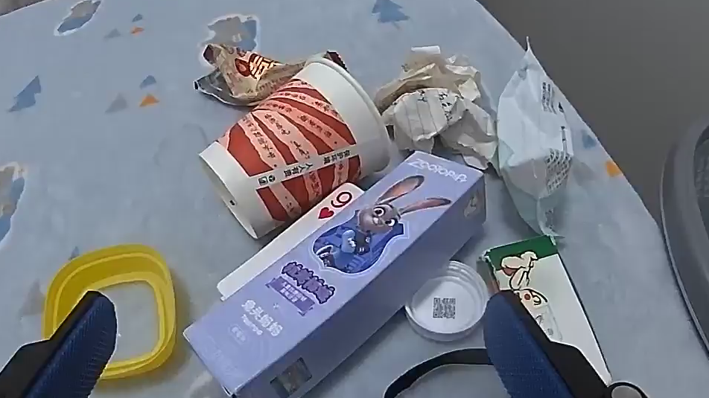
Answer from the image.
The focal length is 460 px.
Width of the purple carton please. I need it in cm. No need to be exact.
Roughly 5 cm.
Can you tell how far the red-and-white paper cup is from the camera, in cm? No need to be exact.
Roughly 21 cm.
